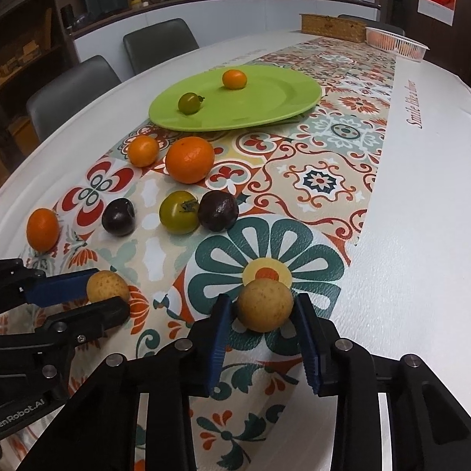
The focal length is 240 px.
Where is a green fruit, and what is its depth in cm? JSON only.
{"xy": [179, 208], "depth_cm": 14.3}
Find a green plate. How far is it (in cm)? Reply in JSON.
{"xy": [275, 94], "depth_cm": 26.8}
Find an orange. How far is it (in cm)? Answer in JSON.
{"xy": [190, 158], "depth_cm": 16.3}
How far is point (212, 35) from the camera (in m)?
1.033
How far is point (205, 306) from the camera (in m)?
0.130
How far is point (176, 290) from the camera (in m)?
0.136
